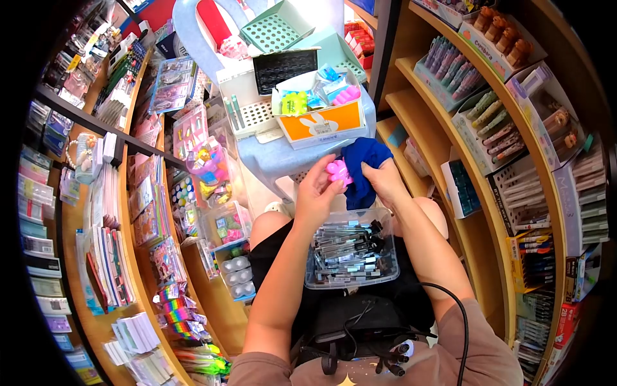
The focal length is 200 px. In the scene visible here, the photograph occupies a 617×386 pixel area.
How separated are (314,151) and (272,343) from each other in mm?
403

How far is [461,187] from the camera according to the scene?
482 millimetres

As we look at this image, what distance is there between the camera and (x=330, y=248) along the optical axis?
0.436m

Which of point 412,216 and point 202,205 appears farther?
point 202,205

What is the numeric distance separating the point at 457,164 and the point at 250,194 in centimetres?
88.5

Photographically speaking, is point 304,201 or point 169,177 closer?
point 304,201

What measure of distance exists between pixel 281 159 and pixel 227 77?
0.259 m

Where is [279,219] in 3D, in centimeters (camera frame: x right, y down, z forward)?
(-8.4, 5.3, 39.6)

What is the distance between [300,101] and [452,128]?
1.184 feet

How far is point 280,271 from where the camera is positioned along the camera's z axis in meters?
0.306

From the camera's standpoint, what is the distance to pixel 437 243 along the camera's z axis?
0.902 ft

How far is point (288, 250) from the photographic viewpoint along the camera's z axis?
317 mm

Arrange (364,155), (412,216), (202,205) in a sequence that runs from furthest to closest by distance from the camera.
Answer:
(202,205), (364,155), (412,216)

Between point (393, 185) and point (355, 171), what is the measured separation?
0.222 feet

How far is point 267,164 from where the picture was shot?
18.10 inches

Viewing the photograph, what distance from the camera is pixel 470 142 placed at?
347mm

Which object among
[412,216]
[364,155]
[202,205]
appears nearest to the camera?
[412,216]

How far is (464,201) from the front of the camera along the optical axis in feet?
1.562

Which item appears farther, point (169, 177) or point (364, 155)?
point (169, 177)

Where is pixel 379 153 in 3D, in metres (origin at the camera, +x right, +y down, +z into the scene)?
(0.101, -0.068, 0.322)

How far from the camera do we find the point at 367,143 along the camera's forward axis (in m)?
0.332

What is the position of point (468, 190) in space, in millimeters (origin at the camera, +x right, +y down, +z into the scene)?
(463, -10, 493)

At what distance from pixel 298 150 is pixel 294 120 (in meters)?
0.114
